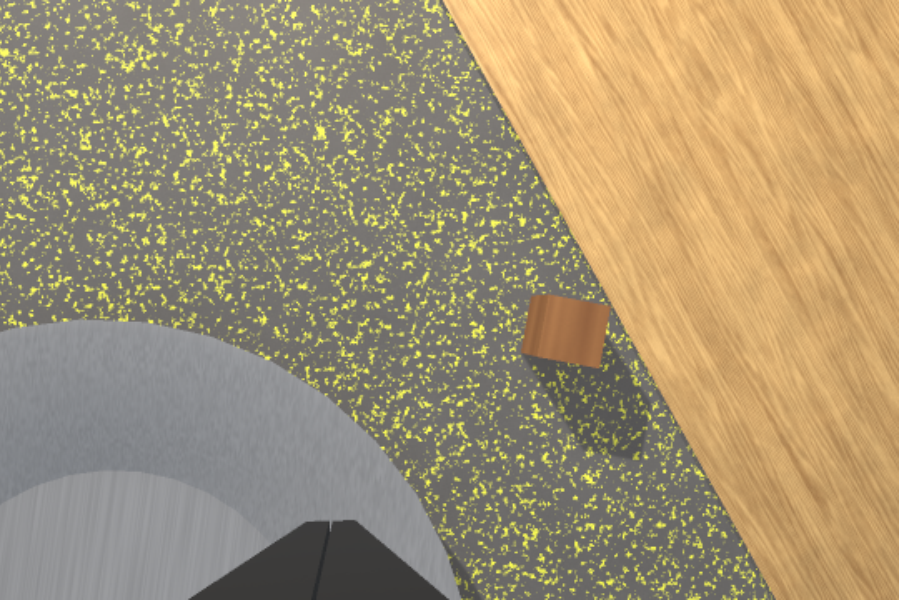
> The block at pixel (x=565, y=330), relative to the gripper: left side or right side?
right
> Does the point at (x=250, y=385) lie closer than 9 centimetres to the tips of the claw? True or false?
true
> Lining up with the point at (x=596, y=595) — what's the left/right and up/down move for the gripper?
right: 8.2 centimetres and down: 3.0 centimetres
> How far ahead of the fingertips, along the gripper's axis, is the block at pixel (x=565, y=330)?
1.8 centimetres
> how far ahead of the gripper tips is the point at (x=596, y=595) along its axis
3.6 centimetres
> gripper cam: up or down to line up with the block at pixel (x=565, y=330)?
up
